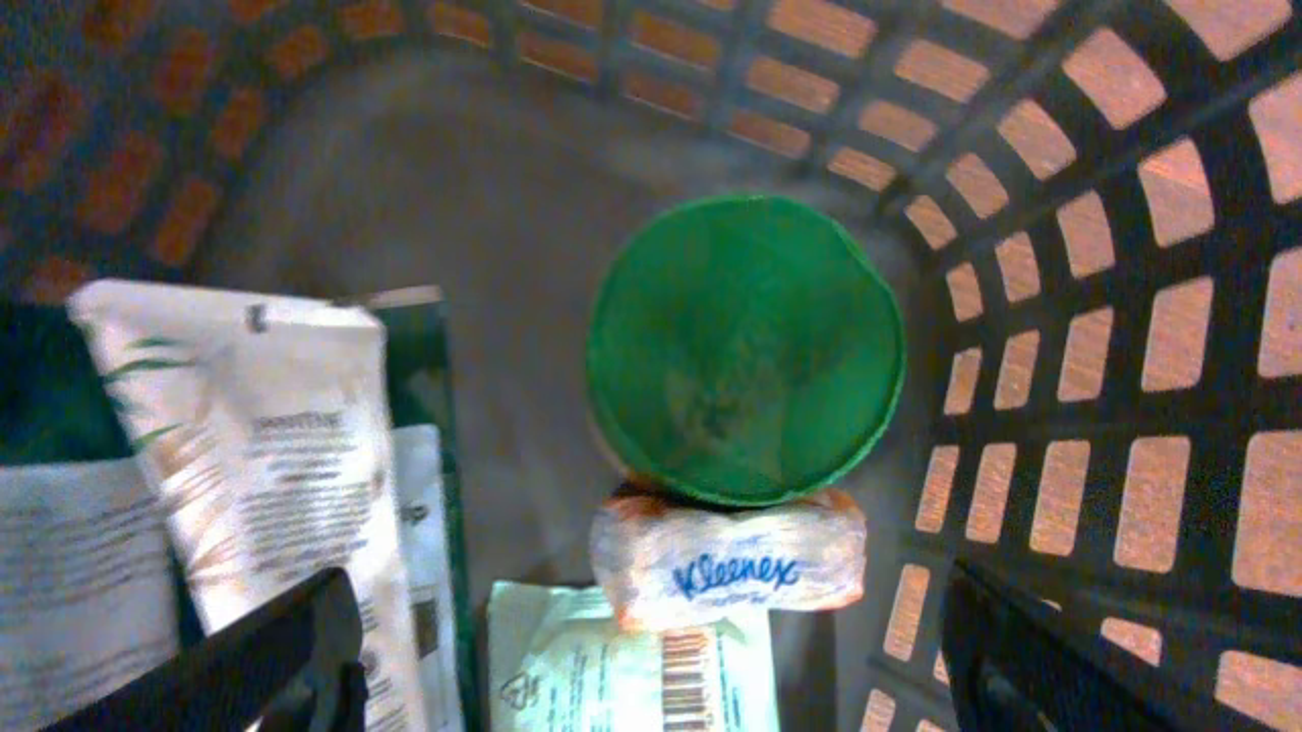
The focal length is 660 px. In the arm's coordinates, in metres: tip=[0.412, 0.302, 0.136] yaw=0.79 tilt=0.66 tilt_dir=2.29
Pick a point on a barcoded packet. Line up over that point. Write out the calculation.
Barcoded packet: pixel (609, 667)
Where the gripper would land: (634, 574)
Offset right in the image ≈ -0.005 m
Offset up in the image ≈ -0.030 m
Image right, in the arm's axes = (cos(yaw), sin(yaw)) = (cos(0.79), sin(0.79)) = (0.704, 0.710)
Image up, in the arm's axes = (-sin(yaw), cos(yaw)) = (-0.710, 0.704)
Move = offset right × image right + offset up × image up = -0.005 × (0.704, 0.710) + (-0.030) × (-0.710, 0.704) = (0.018, -0.025) m
New position = tip + move = (0.412, 0.302) + (0.018, -0.025) = (0.430, 0.277) m
Distance to move = √(0.018² + (-0.025)²) = 0.031 m
Lined up to begin with (within 0.02 m)? 0.031 ≥ 0.02, so no
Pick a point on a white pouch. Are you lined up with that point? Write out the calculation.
White pouch: pixel (267, 448)
Where the gripper would land: (634, 574)
Offset right in the image ≈ -0.090 m
Offset up in the image ≈ 0.026 m
Image right, in the arm's axes = (cos(yaw), sin(yaw)) = (cos(0.79), sin(0.79)) = (0.704, 0.710)
Image up, in the arm's axes = (-sin(yaw), cos(yaw)) = (-0.710, 0.704)
Move = offset right × image right + offset up × image up = -0.090 × (0.704, 0.710) + 0.026 × (-0.710, 0.704) = (-0.082, -0.046) m
New position = tip + move = (0.412, 0.302) + (-0.082, -0.046) = (0.330, 0.256) m
Distance to move = √((-0.082)² + (-0.046)²) = 0.094 m
Lined up (within 0.02 m)? 0.094 ≥ 0.02, so no
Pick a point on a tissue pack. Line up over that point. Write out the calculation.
Tissue pack: pixel (727, 566)
Where the gripper would land: (634, 574)
Offset right in the image ≈ 0.018 m
Offset up in the image ≈ 0.002 m
Image right, in the arm's axes = (cos(yaw), sin(yaw)) = (cos(0.79), sin(0.79)) = (0.704, 0.710)
Image up, in the arm's axes = (-sin(yaw), cos(yaw)) = (-0.710, 0.704)
Move = offset right × image right + offset up × image up = 0.018 × (0.704, 0.710) + 0.002 × (-0.710, 0.704) = (0.011, 0.014) m
New position = tip + move = (0.412, 0.302) + (0.011, 0.014) = (0.423, 0.316) m
Distance to move = √(0.011² + 0.014²) = 0.018 m
Lined up to begin with (within 0.02 m)? 0.018 < 0.02, so yes
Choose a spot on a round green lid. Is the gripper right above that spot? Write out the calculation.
Round green lid: pixel (743, 348)
Where the gripper would land: (634, 574)
Offset right in the image ≈ 0.021 m
Offset up in the image ≈ 0.044 m
Image right, in the arm's axes = (cos(yaw), sin(yaw)) = (cos(0.79), sin(0.79)) = (0.704, 0.710)
Image up, in the arm's axes = (-sin(yaw), cos(yaw)) = (-0.710, 0.704)
Move = offset right × image right + offset up × image up = 0.021 × (0.704, 0.710) + 0.044 × (-0.710, 0.704) = (-0.016, 0.046) m
New position = tip + move = (0.412, 0.302) + (-0.016, 0.046) = (0.396, 0.348) m
Distance to move = √((-0.016)² + 0.046²) = 0.049 m
Lined up (within 0.02 m)? 0.049 ≥ 0.02, so no
